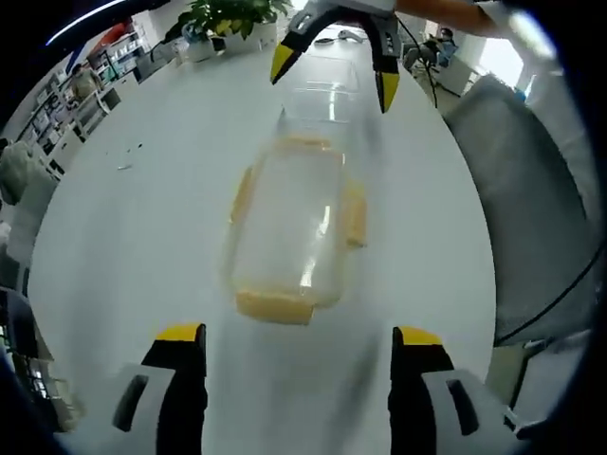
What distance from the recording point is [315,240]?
182 millimetres

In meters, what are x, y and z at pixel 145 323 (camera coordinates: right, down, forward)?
(-0.164, 0.094, 0.149)

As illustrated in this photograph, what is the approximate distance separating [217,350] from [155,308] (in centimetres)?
8.2

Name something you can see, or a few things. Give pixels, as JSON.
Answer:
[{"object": "white table", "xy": [123, 218]}]

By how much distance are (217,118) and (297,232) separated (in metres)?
0.25

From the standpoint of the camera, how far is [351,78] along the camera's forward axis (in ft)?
1.10

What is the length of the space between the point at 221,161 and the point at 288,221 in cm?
12.4

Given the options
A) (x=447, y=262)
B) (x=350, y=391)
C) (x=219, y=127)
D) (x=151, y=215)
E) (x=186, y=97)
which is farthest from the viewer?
(x=186, y=97)

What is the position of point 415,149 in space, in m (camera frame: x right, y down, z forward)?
(0.166, -0.123, 0.235)

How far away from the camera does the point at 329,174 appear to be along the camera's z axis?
21.2cm

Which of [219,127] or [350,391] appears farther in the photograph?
[219,127]

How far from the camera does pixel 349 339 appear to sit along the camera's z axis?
0.15 metres

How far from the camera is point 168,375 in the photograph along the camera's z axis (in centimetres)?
5.1

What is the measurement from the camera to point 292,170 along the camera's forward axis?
216mm

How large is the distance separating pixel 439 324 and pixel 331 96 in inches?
14.62

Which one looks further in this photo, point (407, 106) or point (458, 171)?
point (407, 106)

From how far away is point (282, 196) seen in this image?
0.20 m

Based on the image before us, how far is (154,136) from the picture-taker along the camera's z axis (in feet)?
0.90
